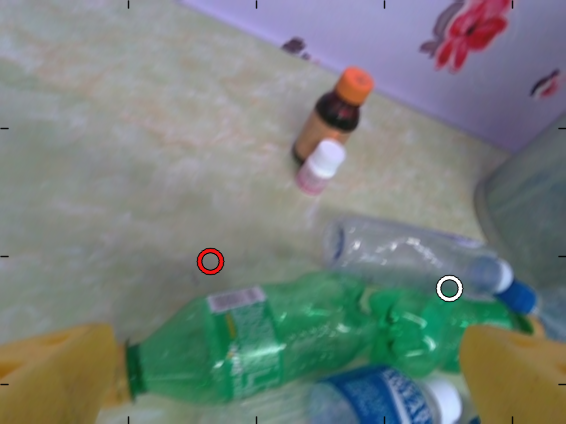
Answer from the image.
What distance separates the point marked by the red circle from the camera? 25.8 cm
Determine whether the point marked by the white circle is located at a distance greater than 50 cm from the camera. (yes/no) No
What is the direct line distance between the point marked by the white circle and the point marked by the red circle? 19.2 cm
